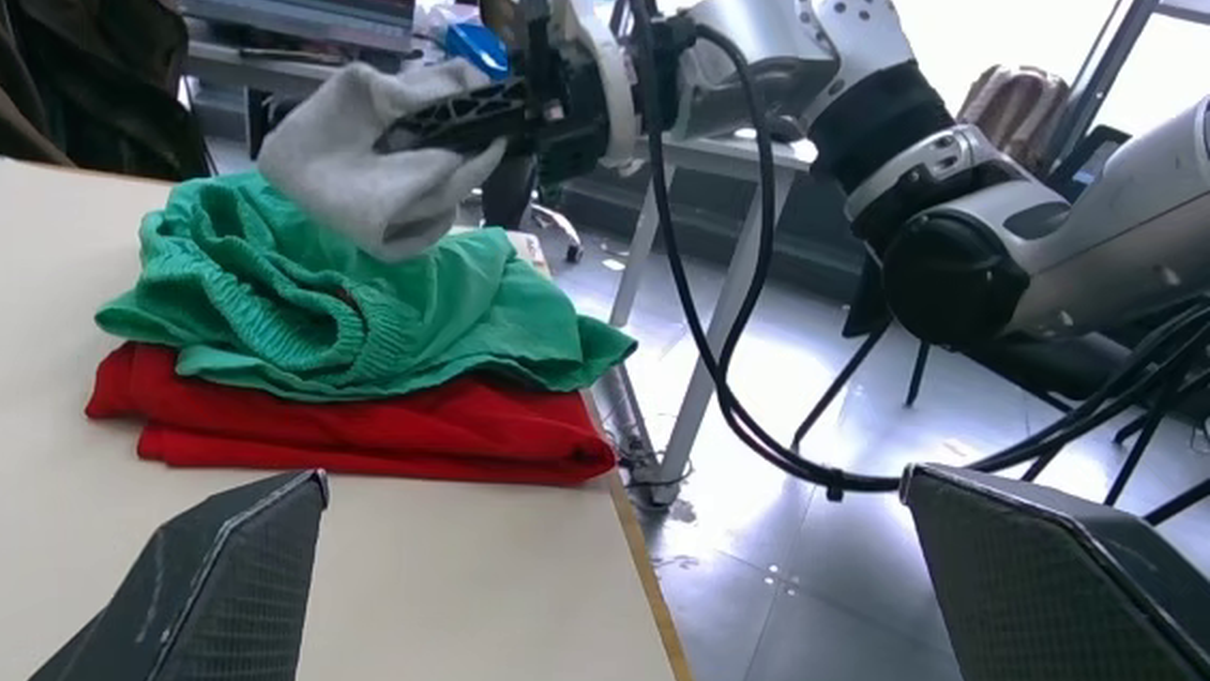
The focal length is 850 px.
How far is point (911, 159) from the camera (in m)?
0.359
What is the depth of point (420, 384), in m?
0.382
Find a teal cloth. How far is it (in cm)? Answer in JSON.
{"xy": [270, 303], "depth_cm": 37.5}
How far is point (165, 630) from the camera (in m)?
0.064
